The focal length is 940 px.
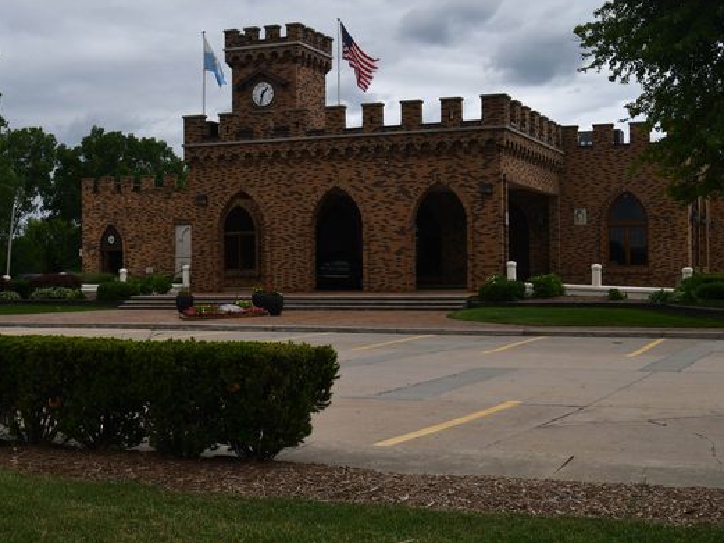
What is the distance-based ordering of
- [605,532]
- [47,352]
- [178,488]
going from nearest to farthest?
[605,532], [178,488], [47,352]

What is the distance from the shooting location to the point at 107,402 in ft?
26.2

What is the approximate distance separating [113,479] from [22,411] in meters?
1.63

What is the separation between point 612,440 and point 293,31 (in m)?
33.4

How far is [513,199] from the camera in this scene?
136 ft

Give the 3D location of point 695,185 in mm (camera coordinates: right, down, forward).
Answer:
(9181, -2374, 25949)

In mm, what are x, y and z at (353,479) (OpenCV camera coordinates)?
(-64, 1578, 7156)

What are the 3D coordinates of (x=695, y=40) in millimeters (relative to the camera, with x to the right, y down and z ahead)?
(7940, -5494, 22368)

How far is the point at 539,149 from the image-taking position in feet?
124

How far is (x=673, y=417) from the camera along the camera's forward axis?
10286 millimetres

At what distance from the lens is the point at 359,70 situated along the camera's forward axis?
36.3m

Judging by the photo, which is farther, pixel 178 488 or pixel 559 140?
pixel 559 140

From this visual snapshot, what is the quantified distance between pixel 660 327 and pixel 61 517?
19.4 meters

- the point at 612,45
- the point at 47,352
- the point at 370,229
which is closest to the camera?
the point at 47,352

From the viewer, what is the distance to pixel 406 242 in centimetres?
3585

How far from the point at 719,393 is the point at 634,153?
29.1 metres

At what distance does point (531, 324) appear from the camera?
2419cm

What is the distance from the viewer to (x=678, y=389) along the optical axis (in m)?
12.5

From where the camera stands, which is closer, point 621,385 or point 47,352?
point 47,352

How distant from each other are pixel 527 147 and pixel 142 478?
30.8 metres

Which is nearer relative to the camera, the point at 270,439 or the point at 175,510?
the point at 175,510

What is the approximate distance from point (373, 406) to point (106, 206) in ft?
139

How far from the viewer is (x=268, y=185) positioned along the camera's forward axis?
38.1 m
